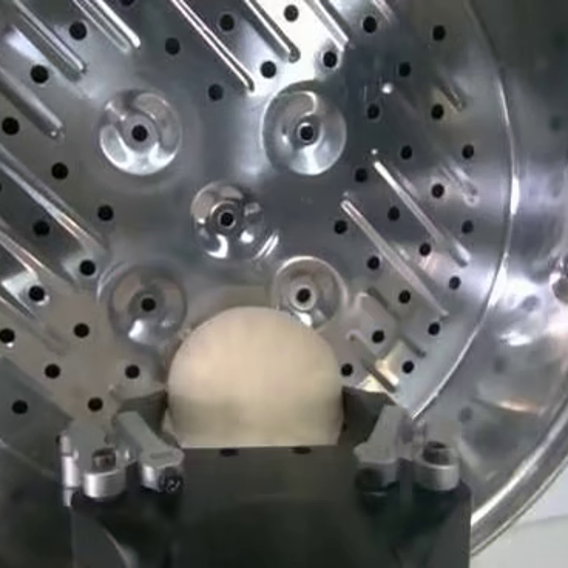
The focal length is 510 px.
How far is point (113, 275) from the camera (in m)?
0.222
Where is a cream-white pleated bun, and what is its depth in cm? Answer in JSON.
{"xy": [255, 385], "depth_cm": 22.8}
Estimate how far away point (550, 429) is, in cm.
19.3
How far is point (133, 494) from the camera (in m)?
0.142
